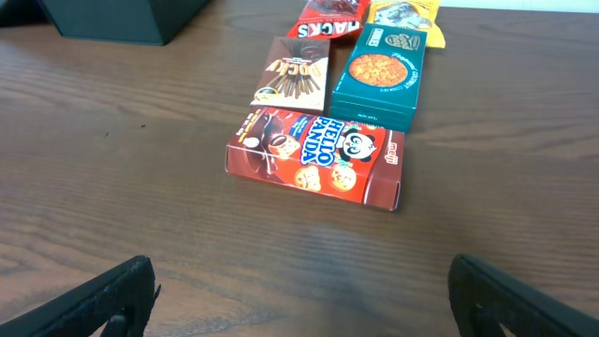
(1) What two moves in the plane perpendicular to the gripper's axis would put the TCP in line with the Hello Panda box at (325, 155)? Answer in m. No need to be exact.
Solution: Right: 0.02 metres, down: 0.02 metres.
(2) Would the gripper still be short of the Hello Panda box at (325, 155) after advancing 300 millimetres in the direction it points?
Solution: No.
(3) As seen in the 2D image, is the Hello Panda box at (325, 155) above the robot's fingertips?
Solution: Yes.
